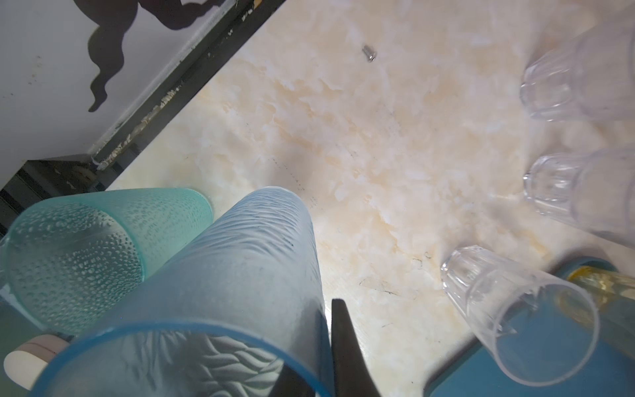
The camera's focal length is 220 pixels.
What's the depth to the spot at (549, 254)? 25.0 cm or so.
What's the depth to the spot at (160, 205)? 15.8 cm or so.
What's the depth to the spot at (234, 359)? 10.7 cm or so.
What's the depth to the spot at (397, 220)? 24.2 cm or so.
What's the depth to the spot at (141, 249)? 12.5 cm or so.
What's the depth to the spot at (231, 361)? 10.7 cm or so.
